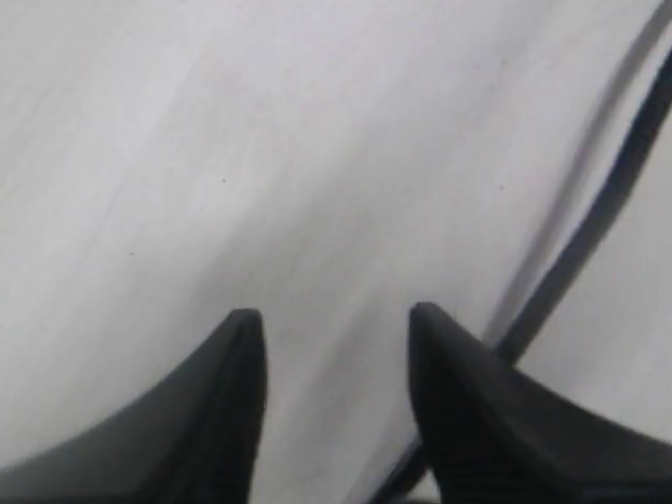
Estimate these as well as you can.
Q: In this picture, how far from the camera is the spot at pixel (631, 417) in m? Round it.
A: 0.18 m.
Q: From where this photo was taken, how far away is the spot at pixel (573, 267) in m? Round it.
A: 0.17 m.
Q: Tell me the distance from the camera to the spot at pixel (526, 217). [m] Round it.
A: 0.17 m.
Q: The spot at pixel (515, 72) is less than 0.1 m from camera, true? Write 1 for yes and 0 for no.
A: 0
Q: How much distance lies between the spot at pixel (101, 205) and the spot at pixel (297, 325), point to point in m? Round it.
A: 0.07 m.
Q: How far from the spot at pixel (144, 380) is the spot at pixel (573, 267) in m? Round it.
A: 0.14 m.
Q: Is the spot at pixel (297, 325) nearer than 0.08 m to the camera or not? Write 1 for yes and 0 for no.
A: 0
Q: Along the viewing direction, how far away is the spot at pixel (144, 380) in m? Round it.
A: 0.17 m.
